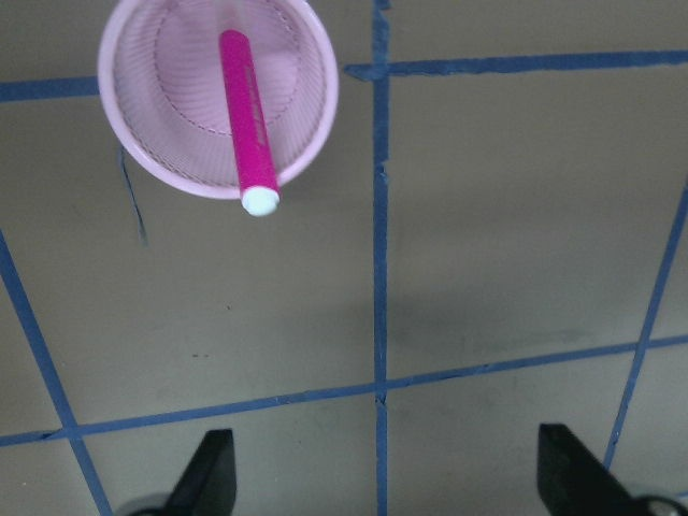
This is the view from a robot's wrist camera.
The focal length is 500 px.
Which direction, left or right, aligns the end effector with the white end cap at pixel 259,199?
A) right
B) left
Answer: B
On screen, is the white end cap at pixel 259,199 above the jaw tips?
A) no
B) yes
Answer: B
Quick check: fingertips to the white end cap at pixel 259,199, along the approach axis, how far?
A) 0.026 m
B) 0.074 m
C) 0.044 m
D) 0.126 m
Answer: C
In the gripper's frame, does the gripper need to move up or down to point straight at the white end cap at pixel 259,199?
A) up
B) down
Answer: A
